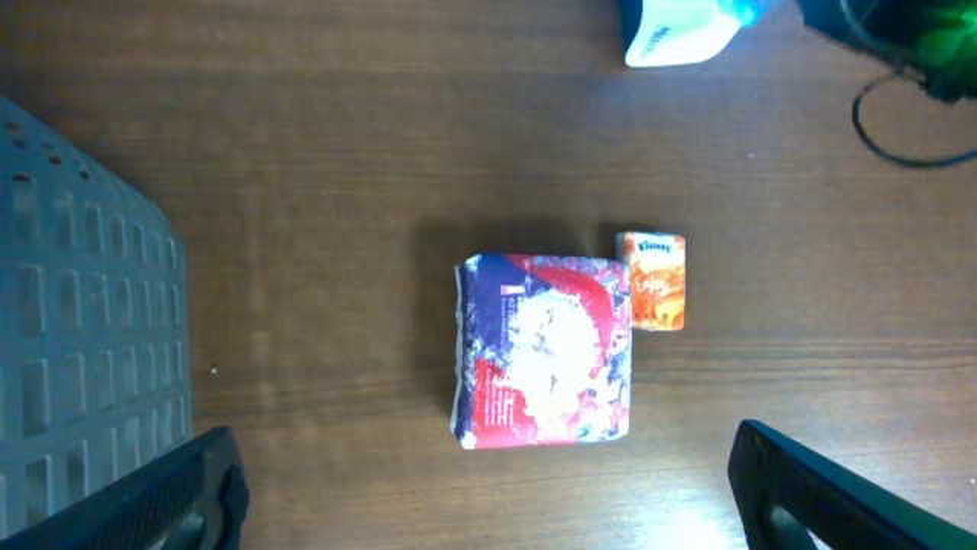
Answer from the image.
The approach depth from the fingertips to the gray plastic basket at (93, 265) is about 14.9 centimeters.
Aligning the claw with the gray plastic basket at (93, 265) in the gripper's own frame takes 19.6 centimeters to the left and 3.0 centimeters down.
